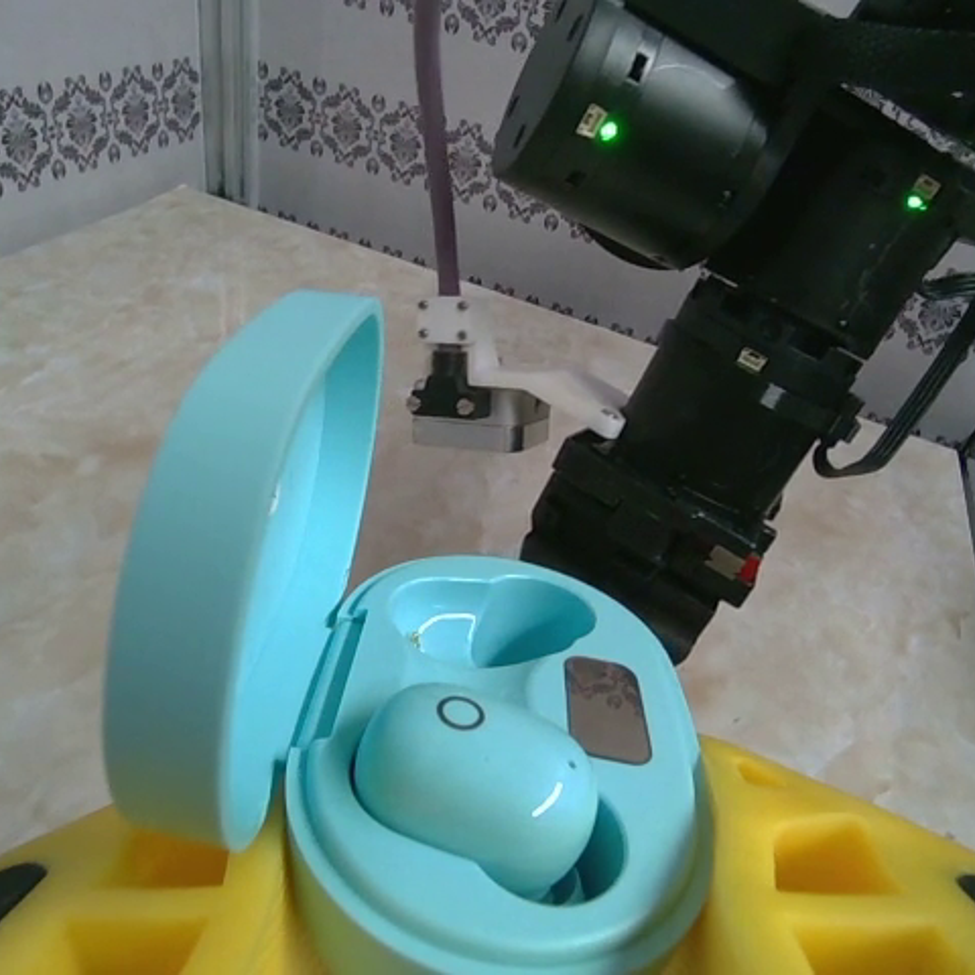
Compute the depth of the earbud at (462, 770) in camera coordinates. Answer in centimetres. About 6.4 cm
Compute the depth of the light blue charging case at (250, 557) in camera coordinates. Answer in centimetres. About 5.4 cm
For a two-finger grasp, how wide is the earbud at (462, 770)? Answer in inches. About 0.5 in
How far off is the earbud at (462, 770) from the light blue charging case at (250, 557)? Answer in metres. About 0.025 m
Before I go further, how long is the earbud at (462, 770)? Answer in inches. About 0.8 in
